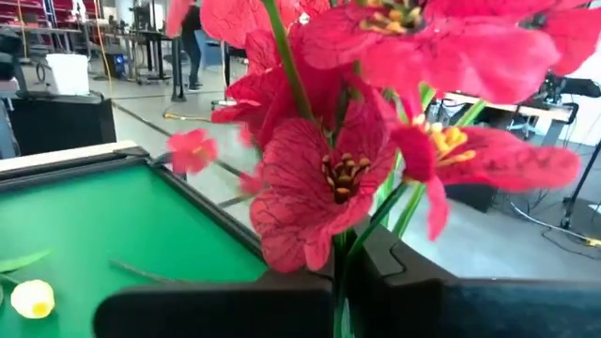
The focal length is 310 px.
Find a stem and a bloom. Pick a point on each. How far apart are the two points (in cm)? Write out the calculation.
Stem: at (303, 108), depth ≈ 8.1 cm
Bloom: at (32, 297), depth ≈ 31.6 cm
Difference in the image plane ≈ 31.9 cm
Depth difference = 31.6 - 8.1 = 23.5 cm
Total distance = √(difference in the image plane² + depth difference²) = √(31.9² + 23.5²) = 39.6 cm
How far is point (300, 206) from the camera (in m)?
0.074
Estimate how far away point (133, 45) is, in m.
4.777
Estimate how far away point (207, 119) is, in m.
3.786
